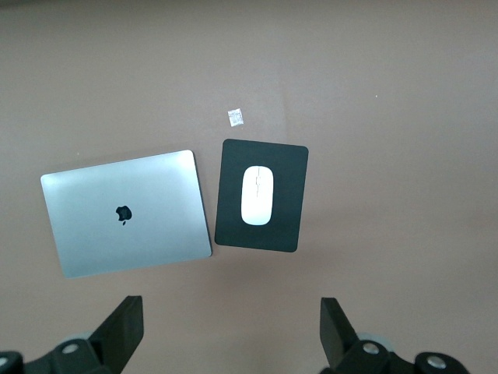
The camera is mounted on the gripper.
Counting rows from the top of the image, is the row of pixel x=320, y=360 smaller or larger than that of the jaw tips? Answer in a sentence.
The row number is larger for pixel x=320, y=360.
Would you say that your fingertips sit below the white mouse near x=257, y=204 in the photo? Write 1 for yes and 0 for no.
1.
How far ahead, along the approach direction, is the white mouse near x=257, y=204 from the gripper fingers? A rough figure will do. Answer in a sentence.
Looking down the gripper's axis, the fingertips are behind the white mouse near x=257, y=204 by 42 cm.
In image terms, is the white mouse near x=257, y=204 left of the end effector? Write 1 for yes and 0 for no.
0
